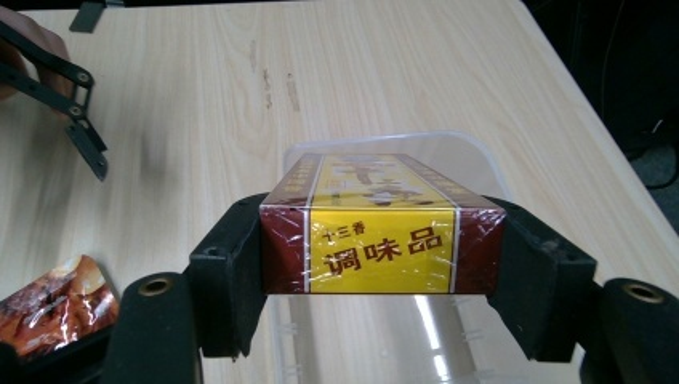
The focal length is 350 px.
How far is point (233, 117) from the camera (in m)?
0.322
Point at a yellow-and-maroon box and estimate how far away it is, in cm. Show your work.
Pixel: (375, 228)
Edges: (261, 224), (502, 224)
Span in the image = 502 - 261 = 241 px
True span ~ 5.4 cm
Distance from the camera = focal length * true span / span in the image = 350 * 5.4 / 241 = 7.8 cm
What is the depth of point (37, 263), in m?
0.245
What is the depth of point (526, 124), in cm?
35.4
